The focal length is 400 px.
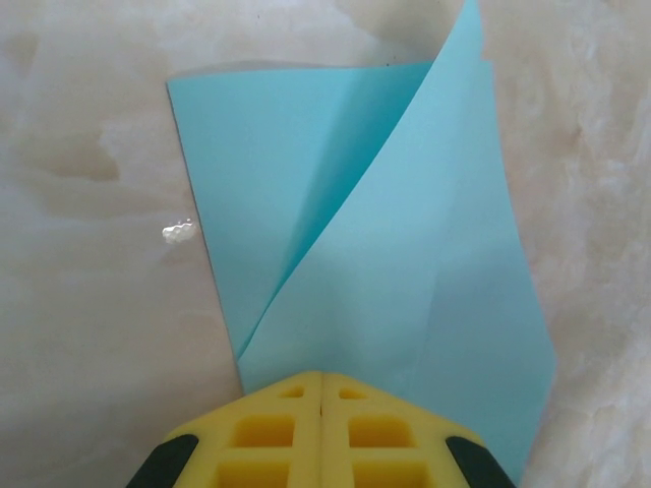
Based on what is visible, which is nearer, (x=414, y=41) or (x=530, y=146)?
(x=414, y=41)

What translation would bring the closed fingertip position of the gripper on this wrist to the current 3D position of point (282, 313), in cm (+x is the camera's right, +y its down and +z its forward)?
(-0.9, -2.0, -0.6)

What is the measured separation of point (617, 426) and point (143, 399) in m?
0.20

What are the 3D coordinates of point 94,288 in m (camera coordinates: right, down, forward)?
(-0.039, 0.007, 0.070)

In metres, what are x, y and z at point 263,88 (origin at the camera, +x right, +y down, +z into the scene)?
(-0.011, -0.033, 0.082)

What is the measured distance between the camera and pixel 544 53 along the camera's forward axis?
0.13 metres

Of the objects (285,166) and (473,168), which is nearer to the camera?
(285,166)

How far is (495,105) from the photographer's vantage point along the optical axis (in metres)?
0.12

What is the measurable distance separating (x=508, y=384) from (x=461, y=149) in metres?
0.08

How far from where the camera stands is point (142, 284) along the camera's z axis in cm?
7.4

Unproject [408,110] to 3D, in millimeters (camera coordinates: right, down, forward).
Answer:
(23, -35, 101)

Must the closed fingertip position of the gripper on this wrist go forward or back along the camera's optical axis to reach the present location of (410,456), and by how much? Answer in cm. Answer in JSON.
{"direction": "back", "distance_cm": 3.6}

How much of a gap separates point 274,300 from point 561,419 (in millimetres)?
136

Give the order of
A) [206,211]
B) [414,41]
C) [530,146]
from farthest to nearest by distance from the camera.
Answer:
1. [530,146]
2. [414,41]
3. [206,211]

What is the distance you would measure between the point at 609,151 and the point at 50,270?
0.615 ft

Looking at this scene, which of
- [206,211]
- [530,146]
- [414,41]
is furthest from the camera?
[530,146]

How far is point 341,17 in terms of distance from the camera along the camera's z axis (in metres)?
0.09

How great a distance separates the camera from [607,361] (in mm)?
169

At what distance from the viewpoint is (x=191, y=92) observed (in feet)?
0.25

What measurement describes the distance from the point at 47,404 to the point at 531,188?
0.14 meters

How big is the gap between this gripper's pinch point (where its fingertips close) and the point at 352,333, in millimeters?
16

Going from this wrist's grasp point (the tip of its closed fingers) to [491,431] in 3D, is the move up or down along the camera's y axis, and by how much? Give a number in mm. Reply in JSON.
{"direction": "down", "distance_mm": 26}

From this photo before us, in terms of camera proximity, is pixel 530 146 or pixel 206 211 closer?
pixel 206 211

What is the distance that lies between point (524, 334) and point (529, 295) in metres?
0.01

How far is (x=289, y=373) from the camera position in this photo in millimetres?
90

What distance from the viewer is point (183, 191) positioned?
7.6cm

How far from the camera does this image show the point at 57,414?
0.224 ft
